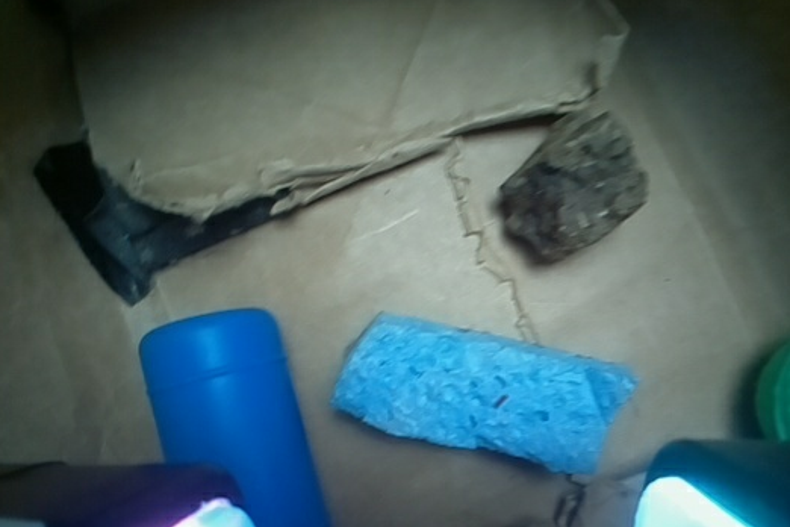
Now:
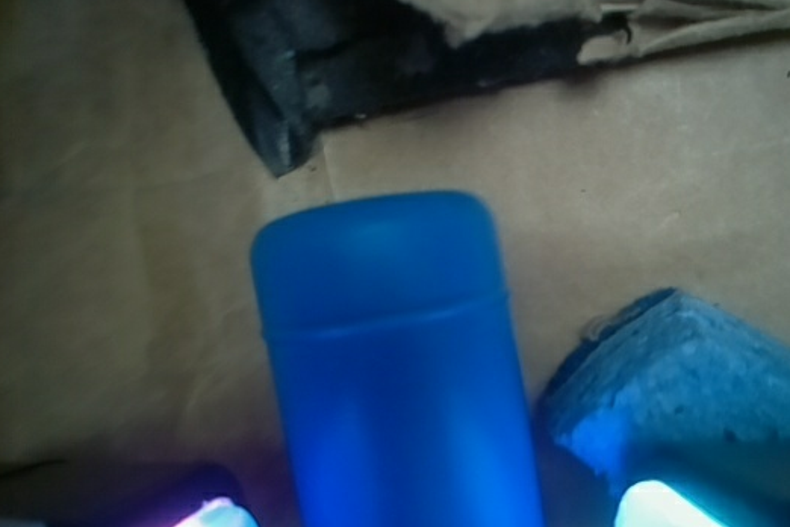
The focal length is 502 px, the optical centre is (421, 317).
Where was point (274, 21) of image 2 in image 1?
[114, 222]
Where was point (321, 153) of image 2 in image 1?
[156, 286]
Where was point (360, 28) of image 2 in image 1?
[161, 217]
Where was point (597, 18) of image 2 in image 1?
[272, 194]
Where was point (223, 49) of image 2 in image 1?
[87, 241]
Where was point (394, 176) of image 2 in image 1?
[200, 289]
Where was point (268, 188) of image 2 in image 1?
[128, 312]
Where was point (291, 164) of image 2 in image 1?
[139, 296]
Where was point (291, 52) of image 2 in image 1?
[126, 236]
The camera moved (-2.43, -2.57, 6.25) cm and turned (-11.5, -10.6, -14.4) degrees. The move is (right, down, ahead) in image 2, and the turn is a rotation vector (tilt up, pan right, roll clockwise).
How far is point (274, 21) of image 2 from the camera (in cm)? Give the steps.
In image 1: (114, 222)
Lens distortion: too large to triangulate
Depth by eye ≈ 7.0 cm
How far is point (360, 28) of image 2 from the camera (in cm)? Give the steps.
In image 1: (161, 217)
Lens distortion: too large to triangulate
Depth by eye ≈ 6.9 cm
